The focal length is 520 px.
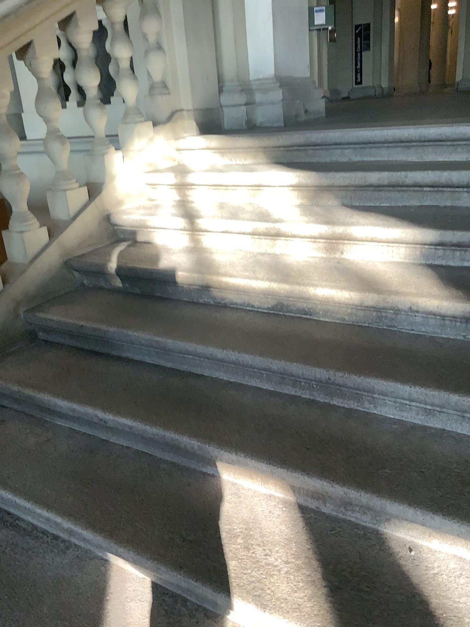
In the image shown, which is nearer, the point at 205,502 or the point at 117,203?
the point at 205,502

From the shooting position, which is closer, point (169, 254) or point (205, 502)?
point (205, 502)

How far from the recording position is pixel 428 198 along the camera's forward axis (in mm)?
2092

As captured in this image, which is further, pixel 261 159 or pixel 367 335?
pixel 261 159

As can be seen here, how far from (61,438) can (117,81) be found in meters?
1.80

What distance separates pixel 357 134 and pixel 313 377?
142 cm

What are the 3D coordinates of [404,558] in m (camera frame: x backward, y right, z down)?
(-1.25, 0.41, 0.60)

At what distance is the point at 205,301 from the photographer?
209 cm

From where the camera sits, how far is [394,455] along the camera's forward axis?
1.39 metres

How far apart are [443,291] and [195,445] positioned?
95 centimetres

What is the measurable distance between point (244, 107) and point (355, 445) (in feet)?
7.97

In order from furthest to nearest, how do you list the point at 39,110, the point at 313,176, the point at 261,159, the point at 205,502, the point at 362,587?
the point at 261,159 → the point at 313,176 → the point at 39,110 → the point at 205,502 → the point at 362,587

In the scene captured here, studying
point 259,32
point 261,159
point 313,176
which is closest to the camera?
point 313,176

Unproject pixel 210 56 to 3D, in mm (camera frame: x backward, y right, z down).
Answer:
(-3086, -138, -1479)

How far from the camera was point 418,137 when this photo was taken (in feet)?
7.82

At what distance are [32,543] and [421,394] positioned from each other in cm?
122

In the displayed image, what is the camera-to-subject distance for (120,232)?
8.46 feet

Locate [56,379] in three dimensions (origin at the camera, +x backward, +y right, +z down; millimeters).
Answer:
(-1944, -661, 272)

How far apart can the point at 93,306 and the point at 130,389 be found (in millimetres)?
557

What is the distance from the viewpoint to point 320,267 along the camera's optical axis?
6.64 feet

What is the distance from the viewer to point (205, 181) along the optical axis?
2.69 m

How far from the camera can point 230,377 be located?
71.2 inches

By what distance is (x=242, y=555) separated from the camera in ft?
4.25
